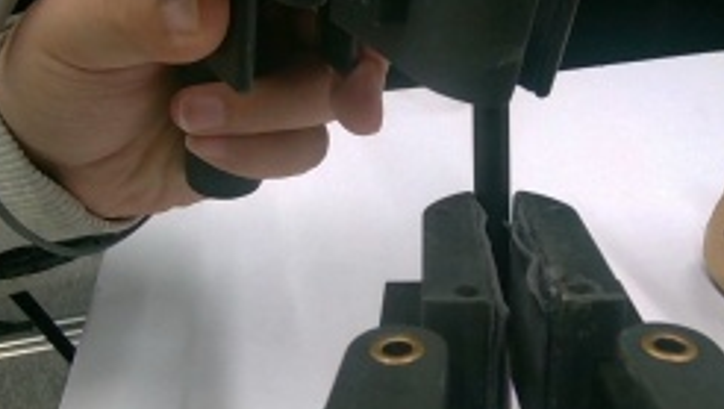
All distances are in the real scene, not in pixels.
[INFO] the spot at pixel <136, 351> → the spot at pixel <457, 113> length: 277 millimetres.
[INFO] camera-nearest of the spot at pixel <219, 207> and the spot at pixel <416, 63>: The spot at pixel <416, 63>.
[INFO] the spot at pixel <457, 113> distance from lens: 461 millimetres.
[INFO] estimated 3D distance, the spot at pixel <219, 207> to the spot at pixel <119, 160>: 158 millimetres.
